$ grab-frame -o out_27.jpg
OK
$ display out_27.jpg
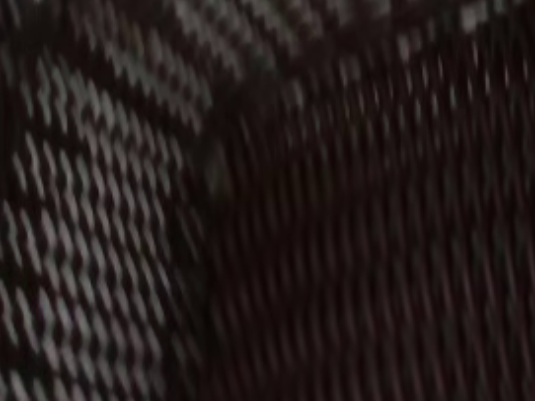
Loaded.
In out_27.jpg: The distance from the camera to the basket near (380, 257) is 352 mm.
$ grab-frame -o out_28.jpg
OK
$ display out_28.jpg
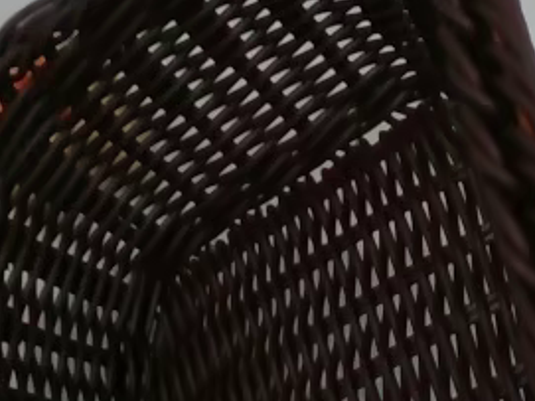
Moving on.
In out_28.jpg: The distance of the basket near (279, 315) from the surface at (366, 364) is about 37 mm.
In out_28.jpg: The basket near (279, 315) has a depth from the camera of 392 mm.
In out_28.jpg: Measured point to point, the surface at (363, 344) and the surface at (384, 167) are 66 mm apart.
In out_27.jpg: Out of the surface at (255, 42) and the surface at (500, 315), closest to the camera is the surface at (500, 315).
